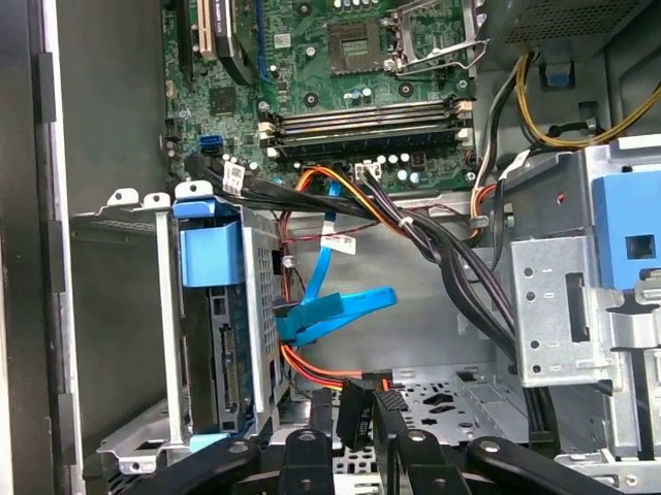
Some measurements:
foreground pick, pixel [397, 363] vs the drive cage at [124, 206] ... drive cage at [124, 206]
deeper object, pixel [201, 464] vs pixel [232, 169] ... pixel [232, 169]
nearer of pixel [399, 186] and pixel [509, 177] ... pixel [509, 177]
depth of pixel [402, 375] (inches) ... 13.0
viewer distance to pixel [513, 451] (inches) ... 4.2
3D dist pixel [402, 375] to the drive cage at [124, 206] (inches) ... 9.5
